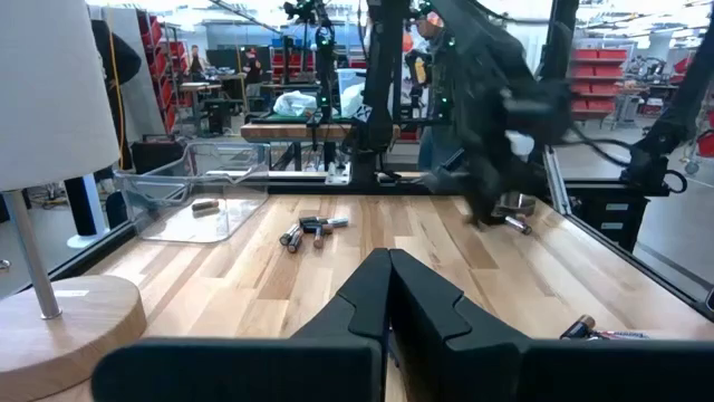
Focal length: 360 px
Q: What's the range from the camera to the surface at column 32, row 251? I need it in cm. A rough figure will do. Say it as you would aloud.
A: twenty-nine centimetres
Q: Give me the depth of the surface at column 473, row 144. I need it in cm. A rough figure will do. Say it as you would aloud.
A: fifty centimetres
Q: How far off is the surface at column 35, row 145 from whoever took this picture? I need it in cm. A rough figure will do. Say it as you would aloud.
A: twenty-four centimetres
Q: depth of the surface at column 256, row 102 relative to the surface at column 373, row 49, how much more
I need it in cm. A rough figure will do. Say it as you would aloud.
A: four hundred eight centimetres
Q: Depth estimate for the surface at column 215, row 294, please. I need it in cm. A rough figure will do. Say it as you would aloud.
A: forty-three centimetres
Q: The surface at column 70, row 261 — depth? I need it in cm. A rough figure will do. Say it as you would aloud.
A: forty-six centimetres
